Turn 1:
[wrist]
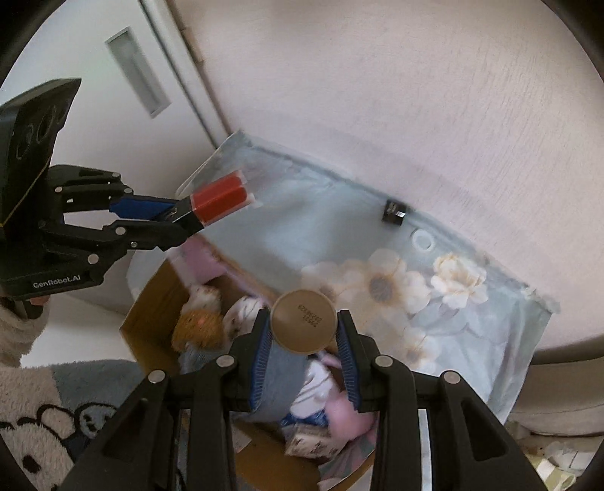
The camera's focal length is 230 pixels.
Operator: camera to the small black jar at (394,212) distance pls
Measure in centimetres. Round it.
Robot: From where the picture was taken, the small black jar at (394,212) is about 32 cm away.
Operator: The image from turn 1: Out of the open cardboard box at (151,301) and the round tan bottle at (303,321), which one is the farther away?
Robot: When the open cardboard box at (151,301) and the round tan bottle at (303,321) are compared by camera distance, the farther is the open cardboard box.
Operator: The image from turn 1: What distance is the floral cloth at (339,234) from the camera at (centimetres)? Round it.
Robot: From the lens, the floral cloth at (339,234) is about 35 cm away.
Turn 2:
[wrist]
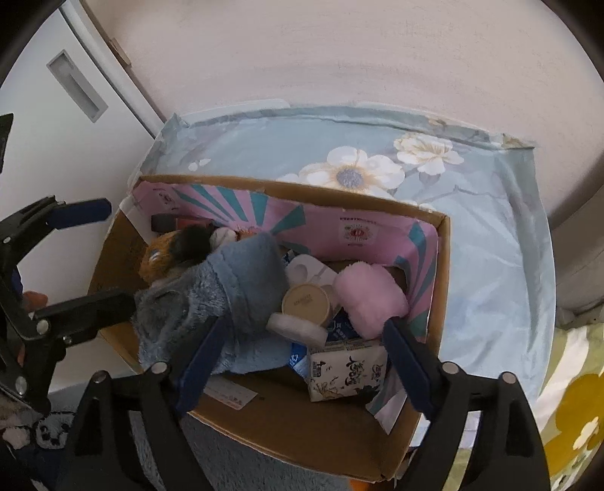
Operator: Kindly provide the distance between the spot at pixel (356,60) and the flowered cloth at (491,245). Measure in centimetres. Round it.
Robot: The Euclidean distance from the spot at pixel (356,60) to the flowered cloth at (491,245) measures 29 cm.
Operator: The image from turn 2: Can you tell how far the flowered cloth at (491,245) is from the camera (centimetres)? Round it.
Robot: The range from the camera to the flowered cloth at (491,245) is 20 cm.
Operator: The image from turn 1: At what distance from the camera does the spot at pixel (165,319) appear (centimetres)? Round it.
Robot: The spot at pixel (165,319) lies at roughly 29 cm from the camera.
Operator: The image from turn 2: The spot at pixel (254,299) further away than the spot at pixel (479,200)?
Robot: no
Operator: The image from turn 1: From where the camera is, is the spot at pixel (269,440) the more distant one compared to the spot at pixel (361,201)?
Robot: no
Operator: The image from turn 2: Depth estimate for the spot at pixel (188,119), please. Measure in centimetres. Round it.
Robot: The spot at pixel (188,119) appears at a camera distance of 40 cm.
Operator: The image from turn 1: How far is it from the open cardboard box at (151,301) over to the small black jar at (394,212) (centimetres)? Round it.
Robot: The actual distance between the open cardboard box at (151,301) and the small black jar at (394,212) is close to 36 cm.
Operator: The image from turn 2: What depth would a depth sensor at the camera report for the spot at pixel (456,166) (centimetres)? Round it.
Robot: By my estimate, the spot at pixel (456,166) is 25 cm from the camera.
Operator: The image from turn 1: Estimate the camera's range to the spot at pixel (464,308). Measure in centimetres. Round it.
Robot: The distance from the camera to the spot at pixel (464,308) comes out to 27 cm.
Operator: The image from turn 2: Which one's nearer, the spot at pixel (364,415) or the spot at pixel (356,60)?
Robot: Looking at the spot at pixel (364,415) and the spot at pixel (356,60), what sits nearer the lens is the spot at pixel (364,415).
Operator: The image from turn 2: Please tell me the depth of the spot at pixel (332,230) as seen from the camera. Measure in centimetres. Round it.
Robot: The distance between the lens and the spot at pixel (332,230) is 18 cm.
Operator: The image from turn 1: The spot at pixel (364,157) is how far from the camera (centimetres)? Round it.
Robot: The distance from the camera to the spot at pixel (364,157) comes out to 31 cm.
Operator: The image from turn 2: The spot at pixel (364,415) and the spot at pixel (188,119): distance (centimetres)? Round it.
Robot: Going straight from the spot at pixel (364,415) to the spot at pixel (188,119) covers 55 cm.
